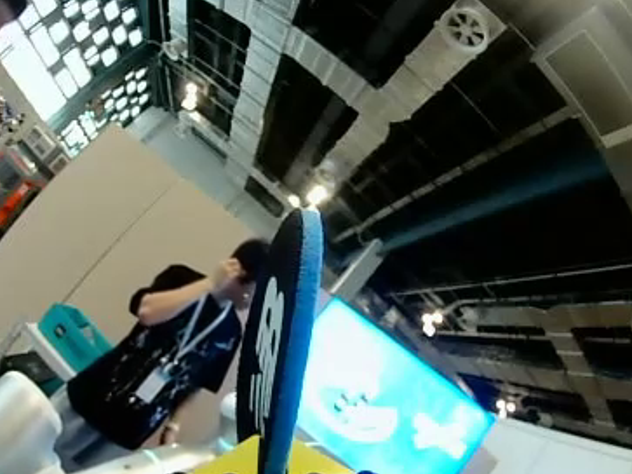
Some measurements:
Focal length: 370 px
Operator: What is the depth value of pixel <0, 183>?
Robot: Roughly 2.863 m.
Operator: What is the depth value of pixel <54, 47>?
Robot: Roughly 5.185 m.
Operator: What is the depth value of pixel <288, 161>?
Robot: Roughly 7.408 m.
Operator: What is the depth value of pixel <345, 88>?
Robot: Roughly 5.033 m.
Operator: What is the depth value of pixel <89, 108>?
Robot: Roughly 6.673 m.
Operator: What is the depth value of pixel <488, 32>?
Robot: Roughly 3.062 m.
